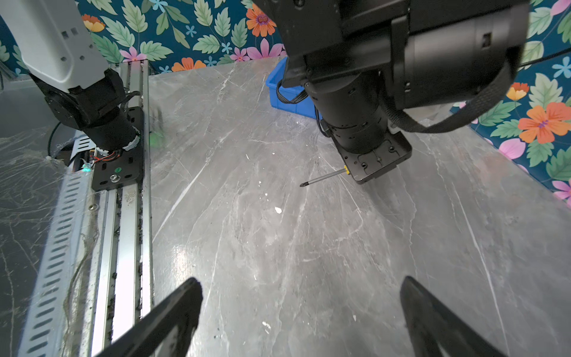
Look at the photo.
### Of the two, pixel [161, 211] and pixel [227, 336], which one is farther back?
That's pixel [161, 211].

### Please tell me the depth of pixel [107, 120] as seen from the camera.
It's 0.331 meters away.

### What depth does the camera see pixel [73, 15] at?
I'd estimate 0.241 meters.

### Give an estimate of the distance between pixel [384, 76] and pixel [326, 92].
About 0.036 meters apart.

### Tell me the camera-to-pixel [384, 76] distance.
Depth: 0.120 meters.

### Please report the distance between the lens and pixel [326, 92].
Around 0.134 meters.

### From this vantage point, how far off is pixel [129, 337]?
The camera is 0.063 meters from pixel [129, 337].

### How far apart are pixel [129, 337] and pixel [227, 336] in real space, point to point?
Approximately 0.227 meters.

